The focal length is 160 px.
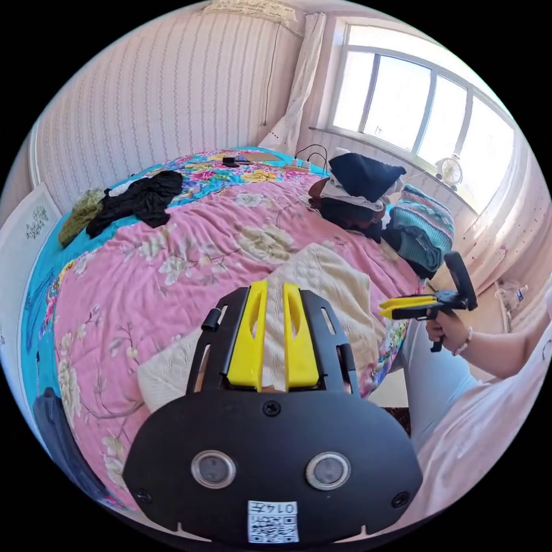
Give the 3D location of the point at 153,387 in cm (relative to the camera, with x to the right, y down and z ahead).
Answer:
(-24.5, 20.7, 21.8)

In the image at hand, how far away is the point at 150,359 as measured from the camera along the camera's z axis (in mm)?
250

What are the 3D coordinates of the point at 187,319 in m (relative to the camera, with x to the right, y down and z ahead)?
(-0.206, 0.086, 0.327)

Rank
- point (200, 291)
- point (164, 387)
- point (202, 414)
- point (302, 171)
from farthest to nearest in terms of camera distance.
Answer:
point (302, 171)
point (200, 291)
point (164, 387)
point (202, 414)

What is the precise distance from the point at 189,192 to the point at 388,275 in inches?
39.73

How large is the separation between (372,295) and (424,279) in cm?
41.5

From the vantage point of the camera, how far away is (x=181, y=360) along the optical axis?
10.47 inches

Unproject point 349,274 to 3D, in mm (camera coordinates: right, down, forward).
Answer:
(191, -18, 415)

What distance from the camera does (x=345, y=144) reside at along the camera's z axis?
138.9 cm

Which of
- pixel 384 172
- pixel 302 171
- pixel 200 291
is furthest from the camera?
pixel 302 171

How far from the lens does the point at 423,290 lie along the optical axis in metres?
0.54

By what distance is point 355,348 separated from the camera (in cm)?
32.2

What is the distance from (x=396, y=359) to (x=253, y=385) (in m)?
0.71

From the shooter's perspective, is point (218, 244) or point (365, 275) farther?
point (218, 244)

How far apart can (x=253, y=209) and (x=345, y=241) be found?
0.39 meters

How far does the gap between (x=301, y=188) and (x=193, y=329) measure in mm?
870

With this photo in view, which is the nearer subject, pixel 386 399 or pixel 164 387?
pixel 164 387

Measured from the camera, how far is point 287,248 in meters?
0.52

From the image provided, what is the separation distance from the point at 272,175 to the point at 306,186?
0.28 metres

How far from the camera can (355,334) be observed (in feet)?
1.12

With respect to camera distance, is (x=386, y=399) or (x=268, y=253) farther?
(x=386, y=399)

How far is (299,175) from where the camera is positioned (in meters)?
1.03

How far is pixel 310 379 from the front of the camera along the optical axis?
0.06 m
